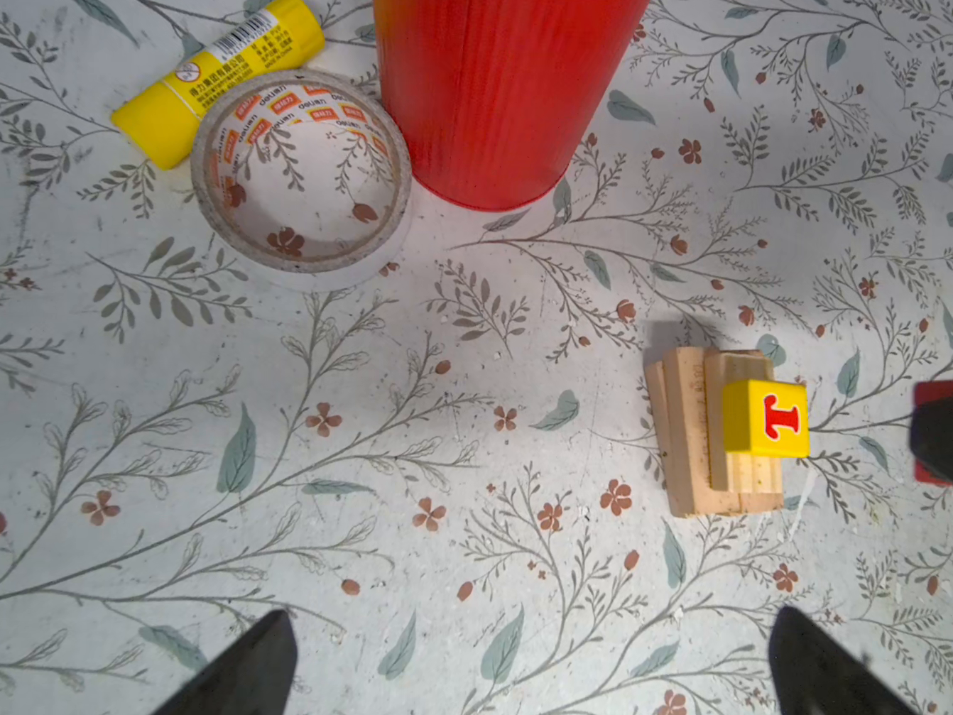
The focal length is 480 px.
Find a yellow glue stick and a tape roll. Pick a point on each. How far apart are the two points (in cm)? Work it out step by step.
Yellow glue stick: at (218, 77), depth: about 21.0 cm
Tape roll: at (292, 102), depth: about 22.7 cm
Gap in the image plane: about 2.4 cm
Depth gap = 22.7 - 21.0 = 1.7 cm
Distance = sqrt(gap in the image plane^2 + depth gap^2) = sqrt(2.4^2 + 1.7^2) = 2.9 cm
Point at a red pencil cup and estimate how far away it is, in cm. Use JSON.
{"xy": [498, 62], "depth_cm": 16.4}
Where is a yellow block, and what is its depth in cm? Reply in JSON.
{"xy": [765, 420], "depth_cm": 20.1}
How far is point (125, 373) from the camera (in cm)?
20.2
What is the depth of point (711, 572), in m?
0.250
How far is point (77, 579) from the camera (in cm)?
18.6
